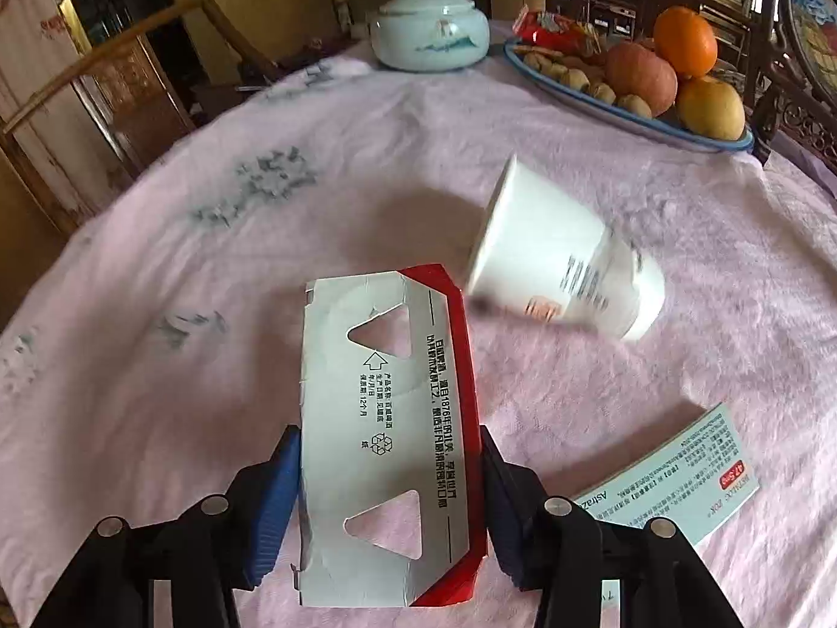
Question: Going by the picture, should the paper cup be shifted right or left to make it less off-centre?
Answer: left

Question: To move the paper cup closer to the middle of the picture, which way would it have to go, right or left?
Answer: left

